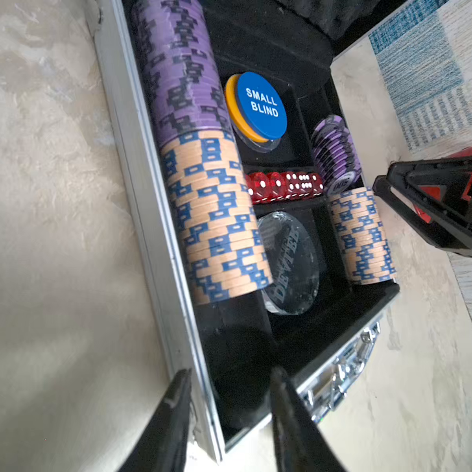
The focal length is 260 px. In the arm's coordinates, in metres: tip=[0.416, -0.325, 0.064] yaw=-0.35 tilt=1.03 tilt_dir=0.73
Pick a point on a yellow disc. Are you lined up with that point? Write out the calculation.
Yellow disc: at (256, 138)
Spot straight below the gripper: (180, 370)
Gap right in the picture ≈ 0.033 m
Gap up in the picture ≈ 0.129 m
Picture right, in the arm's axes = (cos(yaw), sin(yaw)) = (cos(-0.35), sin(-0.35)) = (0.939, -0.343)
Picture up, in the arm's axes = (-sin(yaw), cos(yaw)) = (0.343, 0.939)
Move = gap right · picture right + gap up · picture up = 0.033 · (0.939, -0.343) + 0.129 · (0.343, 0.939) = (0.075, 0.110) m
New position = tip + move = (0.416, -0.325) + (0.075, 0.110) = (0.491, -0.215) m
Distance to move = √(0.075² + 0.110²) = 0.133 m
Lined up (within 0.02 m)? 0.133 ≥ 0.02, so no
